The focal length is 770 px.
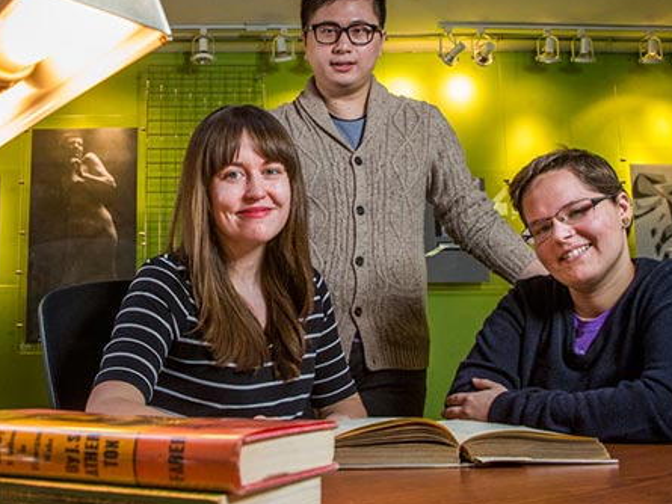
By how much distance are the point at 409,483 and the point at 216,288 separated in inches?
23.5

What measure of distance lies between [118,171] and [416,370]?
2534mm

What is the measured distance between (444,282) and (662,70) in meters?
1.69

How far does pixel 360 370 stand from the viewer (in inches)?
70.1

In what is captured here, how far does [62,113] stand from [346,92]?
2563 millimetres

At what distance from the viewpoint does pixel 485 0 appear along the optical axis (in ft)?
12.1

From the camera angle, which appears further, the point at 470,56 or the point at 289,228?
the point at 470,56

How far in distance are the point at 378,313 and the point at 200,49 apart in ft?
7.98

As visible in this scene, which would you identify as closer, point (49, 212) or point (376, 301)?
point (376, 301)

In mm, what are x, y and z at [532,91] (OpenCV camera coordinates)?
(1041, -853, 4130)

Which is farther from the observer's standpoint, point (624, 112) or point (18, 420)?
point (624, 112)

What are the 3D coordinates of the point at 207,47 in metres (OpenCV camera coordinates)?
(-0.65, -1.03, 3.87)

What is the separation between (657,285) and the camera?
1383 millimetres

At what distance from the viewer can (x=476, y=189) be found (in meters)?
1.94

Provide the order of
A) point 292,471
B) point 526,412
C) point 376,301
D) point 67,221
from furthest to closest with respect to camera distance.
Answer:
point 67,221 > point 376,301 > point 526,412 > point 292,471

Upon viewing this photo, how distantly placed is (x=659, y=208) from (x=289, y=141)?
3.22m

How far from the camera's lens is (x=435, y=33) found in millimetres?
3981

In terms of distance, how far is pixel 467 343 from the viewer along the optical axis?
3891mm

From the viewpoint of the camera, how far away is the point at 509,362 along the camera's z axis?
152 cm

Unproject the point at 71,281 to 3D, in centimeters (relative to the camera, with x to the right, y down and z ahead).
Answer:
(-132, 15, 380)

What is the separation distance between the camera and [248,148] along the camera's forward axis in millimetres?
1362

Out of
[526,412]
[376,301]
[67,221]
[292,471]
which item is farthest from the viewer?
[67,221]

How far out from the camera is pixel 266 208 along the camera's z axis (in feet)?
4.41
